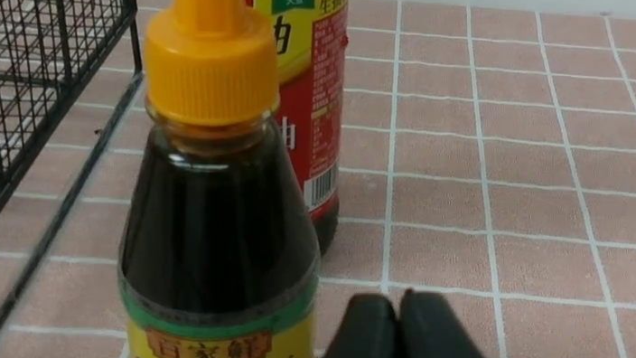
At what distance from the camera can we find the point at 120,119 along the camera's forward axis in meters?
0.464

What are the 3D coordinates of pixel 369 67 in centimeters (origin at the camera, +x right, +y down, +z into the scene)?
(3.2, -7.1, 51.8)

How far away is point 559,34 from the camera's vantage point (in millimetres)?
560

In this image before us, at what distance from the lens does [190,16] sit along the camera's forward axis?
16.0 cm

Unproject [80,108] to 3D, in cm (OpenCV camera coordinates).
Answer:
(-13.3, -4.0, 47.0)

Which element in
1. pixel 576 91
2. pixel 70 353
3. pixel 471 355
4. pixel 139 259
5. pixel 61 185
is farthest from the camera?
pixel 576 91

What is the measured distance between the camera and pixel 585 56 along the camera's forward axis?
21.11 inches

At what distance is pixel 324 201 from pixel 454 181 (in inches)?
4.01

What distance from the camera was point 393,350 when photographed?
0.098 metres

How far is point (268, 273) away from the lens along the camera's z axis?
0.181 meters

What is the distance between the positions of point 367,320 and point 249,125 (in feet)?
0.242

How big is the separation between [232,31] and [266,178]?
3.3 centimetres

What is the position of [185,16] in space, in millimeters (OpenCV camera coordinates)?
(-26, -32, 160)

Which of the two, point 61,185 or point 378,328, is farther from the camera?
point 61,185

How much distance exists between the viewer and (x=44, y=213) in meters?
0.399

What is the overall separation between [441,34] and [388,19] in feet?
0.133

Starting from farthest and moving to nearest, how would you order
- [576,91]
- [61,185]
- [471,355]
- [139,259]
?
[576,91] → [61,185] → [139,259] → [471,355]

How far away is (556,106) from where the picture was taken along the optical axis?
19.08 inches

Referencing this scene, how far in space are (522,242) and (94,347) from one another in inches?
7.71

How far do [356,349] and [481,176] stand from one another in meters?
0.342

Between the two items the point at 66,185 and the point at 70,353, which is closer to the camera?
the point at 70,353

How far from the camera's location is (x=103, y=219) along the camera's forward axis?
1.303 ft
